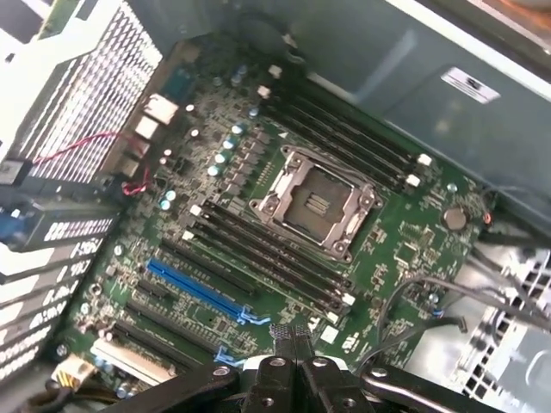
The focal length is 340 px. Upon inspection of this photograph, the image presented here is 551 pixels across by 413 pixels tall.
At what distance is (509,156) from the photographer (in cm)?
24.5

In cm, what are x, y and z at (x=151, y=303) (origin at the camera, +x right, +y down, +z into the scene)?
(-10.9, 8.2, 30.0)

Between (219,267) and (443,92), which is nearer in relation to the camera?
(443,92)

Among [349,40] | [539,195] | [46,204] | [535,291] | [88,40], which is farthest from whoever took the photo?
[535,291]

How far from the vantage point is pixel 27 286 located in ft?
0.707

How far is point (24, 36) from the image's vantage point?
283mm

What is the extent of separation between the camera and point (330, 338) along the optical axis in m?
0.305

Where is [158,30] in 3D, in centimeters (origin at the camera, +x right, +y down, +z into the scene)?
(-8.0, -12.4, 23.1)

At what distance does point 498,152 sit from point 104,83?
10.93 inches

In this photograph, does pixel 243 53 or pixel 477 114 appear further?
pixel 243 53

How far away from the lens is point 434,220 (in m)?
0.309

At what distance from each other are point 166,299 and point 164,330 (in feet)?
0.087

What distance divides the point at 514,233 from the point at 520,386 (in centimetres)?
15.3

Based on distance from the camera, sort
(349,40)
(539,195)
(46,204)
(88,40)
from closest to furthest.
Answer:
(88,40) → (46,204) → (349,40) → (539,195)

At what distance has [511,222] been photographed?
32.7cm

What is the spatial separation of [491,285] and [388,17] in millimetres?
273

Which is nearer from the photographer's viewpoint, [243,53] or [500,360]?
[500,360]

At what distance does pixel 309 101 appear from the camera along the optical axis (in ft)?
0.993

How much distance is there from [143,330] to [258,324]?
10.3 centimetres

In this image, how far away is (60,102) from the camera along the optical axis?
7.21 inches

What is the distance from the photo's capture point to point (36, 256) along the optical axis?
8.17 inches

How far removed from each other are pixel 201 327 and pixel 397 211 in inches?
8.08

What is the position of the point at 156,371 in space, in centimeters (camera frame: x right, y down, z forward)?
(-10.3, 13.9, 29.1)
